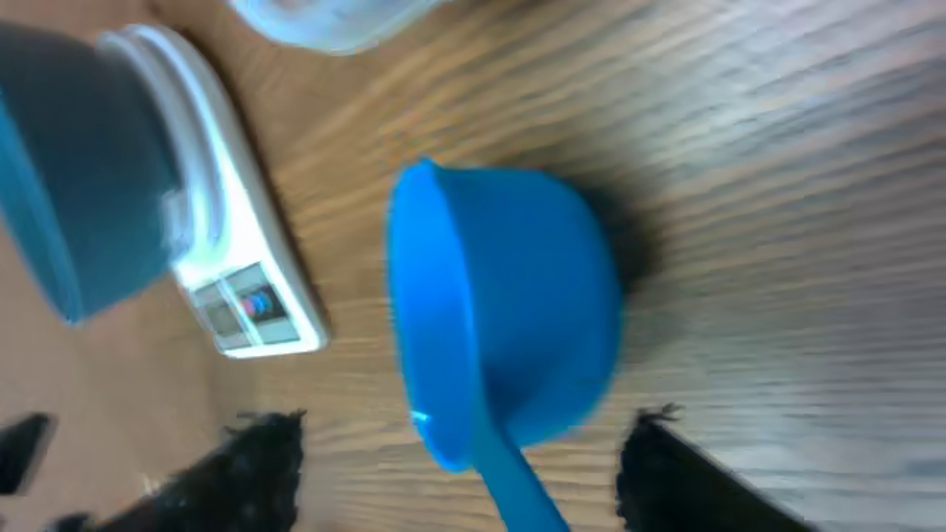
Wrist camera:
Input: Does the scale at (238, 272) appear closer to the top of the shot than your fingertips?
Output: Yes.
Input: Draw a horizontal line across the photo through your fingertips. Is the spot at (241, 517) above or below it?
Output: The spot at (241, 517) appears below the fingertips in the photo.
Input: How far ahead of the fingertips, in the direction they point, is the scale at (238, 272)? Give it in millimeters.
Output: That'd be 196 mm.
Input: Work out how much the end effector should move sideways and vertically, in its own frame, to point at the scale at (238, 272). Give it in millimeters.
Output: Go 145 mm left and 57 mm down.
